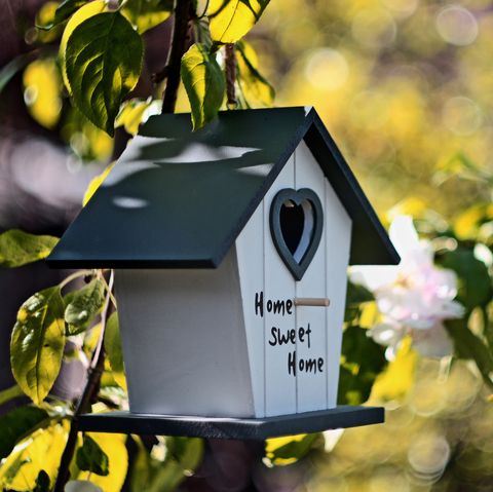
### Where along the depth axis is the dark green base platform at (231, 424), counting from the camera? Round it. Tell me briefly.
Close to 97 centimetres.

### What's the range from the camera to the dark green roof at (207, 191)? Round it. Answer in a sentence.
I'd estimate 100 centimetres.

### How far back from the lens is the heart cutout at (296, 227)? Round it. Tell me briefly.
111 centimetres, roughly.

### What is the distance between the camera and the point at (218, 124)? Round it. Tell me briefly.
Somewhere near 106 centimetres.

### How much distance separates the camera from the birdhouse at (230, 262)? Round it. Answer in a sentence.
The birdhouse at (230, 262) sits about 100 centimetres away.

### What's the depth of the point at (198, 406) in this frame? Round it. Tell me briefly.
Estimated at 102 centimetres.

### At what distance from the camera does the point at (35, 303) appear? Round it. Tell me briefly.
Roughly 105 centimetres from the viewpoint.

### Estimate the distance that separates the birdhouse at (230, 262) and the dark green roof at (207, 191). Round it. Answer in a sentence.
It's about 4 centimetres.

